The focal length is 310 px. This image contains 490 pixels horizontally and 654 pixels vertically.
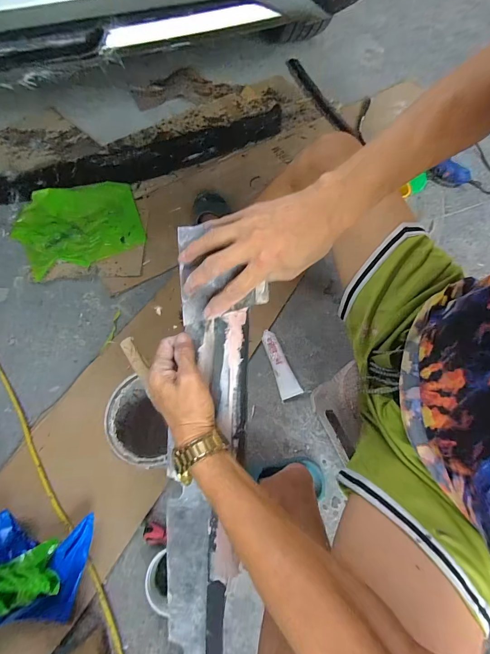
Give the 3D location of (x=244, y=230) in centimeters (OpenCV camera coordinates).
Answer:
(-0.1, -9.1, 28.9)

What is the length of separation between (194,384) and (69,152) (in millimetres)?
1210

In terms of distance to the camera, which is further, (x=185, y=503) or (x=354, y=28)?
(x=354, y=28)

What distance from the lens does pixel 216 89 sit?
48.60 inches

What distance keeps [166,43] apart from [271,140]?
0.530 metres

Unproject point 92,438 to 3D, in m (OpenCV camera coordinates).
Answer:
(-0.341, 0.245, 0.702)

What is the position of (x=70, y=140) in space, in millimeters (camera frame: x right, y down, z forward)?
(-656, -701, 1114)

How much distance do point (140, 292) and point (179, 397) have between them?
616mm

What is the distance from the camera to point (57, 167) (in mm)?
1028

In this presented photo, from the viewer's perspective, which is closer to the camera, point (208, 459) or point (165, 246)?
point (208, 459)

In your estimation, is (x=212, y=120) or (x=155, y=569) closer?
(x=155, y=569)

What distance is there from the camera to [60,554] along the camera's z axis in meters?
0.584

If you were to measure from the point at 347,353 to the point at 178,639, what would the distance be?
61.9 cm

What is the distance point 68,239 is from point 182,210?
36.0 centimetres

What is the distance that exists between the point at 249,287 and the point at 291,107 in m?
1.205

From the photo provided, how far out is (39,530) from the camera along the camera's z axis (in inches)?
24.69

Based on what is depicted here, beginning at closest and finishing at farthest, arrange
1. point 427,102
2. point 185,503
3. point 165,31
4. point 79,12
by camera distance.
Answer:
1. point 427,102
2. point 185,503
3. point 79,12
4. point 165,31

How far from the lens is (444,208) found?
96.6cm

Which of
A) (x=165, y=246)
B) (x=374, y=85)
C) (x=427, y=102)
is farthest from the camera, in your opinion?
(x=374, y=85)

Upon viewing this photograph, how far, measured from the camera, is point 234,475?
0.295 m

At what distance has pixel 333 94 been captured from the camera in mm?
1310

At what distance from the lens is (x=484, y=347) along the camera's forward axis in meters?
0.313

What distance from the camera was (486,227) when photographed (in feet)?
3.073
